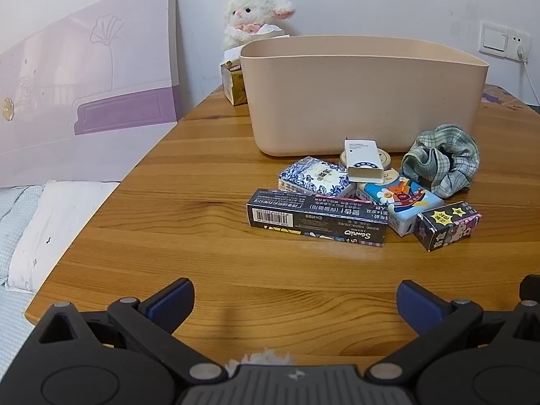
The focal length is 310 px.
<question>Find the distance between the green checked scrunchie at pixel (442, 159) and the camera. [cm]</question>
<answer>26.6 cm</answer>
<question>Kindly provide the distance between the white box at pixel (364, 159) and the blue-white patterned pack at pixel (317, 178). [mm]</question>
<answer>45 mm</answer>
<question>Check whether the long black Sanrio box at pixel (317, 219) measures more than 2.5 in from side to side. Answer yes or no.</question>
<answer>No</answer>
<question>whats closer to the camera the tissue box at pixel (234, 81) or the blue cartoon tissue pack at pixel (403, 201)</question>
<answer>The blue cartoon tissue pack</answer>
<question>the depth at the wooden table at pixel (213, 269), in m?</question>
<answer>0.221 m</answer>
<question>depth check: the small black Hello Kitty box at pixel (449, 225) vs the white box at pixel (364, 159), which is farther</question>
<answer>The white box</answer>
